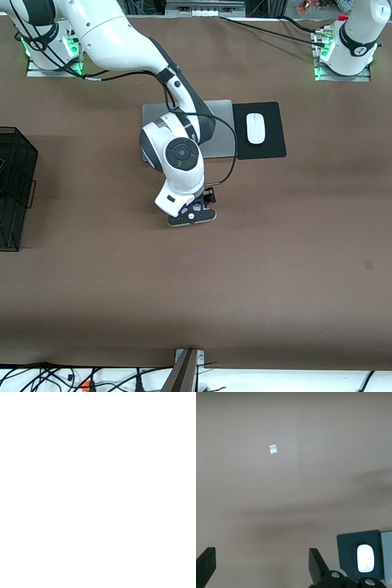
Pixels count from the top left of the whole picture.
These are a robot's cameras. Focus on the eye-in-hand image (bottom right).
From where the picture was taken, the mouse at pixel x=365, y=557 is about 60 cm away.
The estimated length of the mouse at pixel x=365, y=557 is 11 cm.
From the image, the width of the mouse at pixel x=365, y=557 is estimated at 6 cm.
